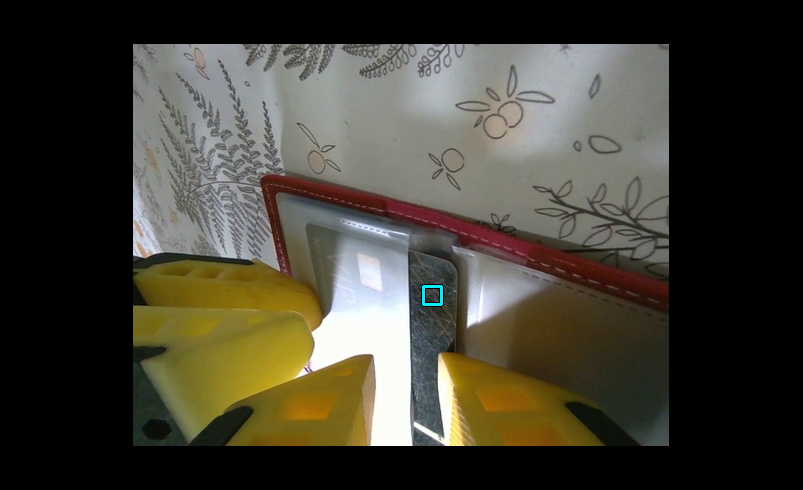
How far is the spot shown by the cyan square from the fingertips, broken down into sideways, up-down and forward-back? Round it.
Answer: right 1 centimeter; up 2 centimeters; forward 0 centimeters
